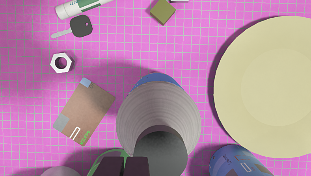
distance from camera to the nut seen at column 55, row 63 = 34 cm
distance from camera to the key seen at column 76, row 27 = 34 cm
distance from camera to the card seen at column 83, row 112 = 36 cm
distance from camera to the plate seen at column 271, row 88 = 35 cm
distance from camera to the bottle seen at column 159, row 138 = 14 cm
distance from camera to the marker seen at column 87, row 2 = 33 cm
